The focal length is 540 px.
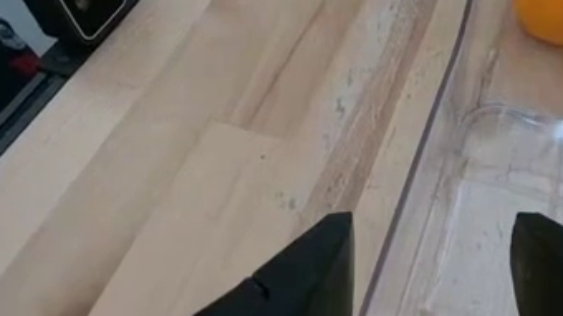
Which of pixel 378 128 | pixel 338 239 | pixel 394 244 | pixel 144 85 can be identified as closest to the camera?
pixel 338 239

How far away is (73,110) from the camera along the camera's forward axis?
0.313 m

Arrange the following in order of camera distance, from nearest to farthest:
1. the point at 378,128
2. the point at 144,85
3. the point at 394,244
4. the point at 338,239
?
the point at 338,239, the point at 394,244, the point at 378,128, the point at 144,85

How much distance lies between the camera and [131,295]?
25.2 cm

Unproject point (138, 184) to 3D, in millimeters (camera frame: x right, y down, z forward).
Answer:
(-69, 13, 283)

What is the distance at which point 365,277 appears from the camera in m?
0.244

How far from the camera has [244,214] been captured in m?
0.268

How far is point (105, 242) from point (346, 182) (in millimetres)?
116

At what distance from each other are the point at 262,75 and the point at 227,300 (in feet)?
0.834

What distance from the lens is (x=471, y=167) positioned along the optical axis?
0.884 ft

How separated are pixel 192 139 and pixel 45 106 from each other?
0.085 m

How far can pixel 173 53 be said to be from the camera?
0.331 metres

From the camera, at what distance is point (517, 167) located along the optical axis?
0.873 feet

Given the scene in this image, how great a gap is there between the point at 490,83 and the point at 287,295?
0.266 meters

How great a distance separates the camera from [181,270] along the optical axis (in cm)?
25.6

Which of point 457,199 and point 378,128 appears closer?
point 457,199

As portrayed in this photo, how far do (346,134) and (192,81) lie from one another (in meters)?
0.095

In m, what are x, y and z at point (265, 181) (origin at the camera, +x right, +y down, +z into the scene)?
(-0.007, 0.012, 0.278)

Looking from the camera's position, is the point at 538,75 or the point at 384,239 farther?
the point at 538,75

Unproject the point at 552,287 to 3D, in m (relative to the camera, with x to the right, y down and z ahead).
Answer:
(0.042, 0.020, 0.078)

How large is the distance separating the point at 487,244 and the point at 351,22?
0.165 m

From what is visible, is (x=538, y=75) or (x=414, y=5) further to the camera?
(x=414, y=5)

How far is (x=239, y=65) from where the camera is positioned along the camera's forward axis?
32.2 centimetres
